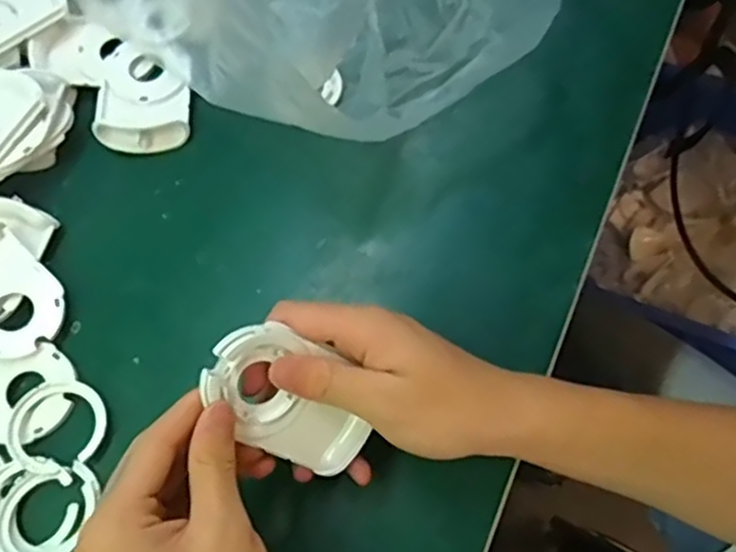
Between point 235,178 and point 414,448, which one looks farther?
point 235,178

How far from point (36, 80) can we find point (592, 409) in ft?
1.273

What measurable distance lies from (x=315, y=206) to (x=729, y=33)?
4.365 ft

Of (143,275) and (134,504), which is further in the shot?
(143,275)

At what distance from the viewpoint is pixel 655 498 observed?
34.3 centimetres

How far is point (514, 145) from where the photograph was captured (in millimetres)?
446

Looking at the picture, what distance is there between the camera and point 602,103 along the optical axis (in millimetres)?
444

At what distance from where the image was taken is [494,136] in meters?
0.447

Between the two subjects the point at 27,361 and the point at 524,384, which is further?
the point at 27,361

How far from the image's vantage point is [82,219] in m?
0.446

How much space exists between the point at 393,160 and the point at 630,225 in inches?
31.84

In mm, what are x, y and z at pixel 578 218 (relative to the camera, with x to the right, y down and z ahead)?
(126, -34, 418)

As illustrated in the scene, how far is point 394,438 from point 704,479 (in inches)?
5.84

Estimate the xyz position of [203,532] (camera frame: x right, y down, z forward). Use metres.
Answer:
(-0.065, 0.101, 0.278)

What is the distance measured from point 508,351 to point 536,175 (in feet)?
0.407

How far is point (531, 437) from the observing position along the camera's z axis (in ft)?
1.049

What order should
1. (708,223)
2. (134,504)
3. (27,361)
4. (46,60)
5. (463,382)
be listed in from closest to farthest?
(134,504)
(463,382)
(27,361)
(46,60)
(708,223)

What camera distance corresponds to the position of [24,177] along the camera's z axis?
46.1 centimetres

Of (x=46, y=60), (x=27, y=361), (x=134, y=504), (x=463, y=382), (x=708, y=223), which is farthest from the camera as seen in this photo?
(x=708, y=223)

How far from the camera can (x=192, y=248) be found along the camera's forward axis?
0.429 metres

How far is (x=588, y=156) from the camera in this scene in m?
0.436

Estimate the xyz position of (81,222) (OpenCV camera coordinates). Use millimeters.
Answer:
(-181, -34, 445)

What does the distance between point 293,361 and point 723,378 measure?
0.494m
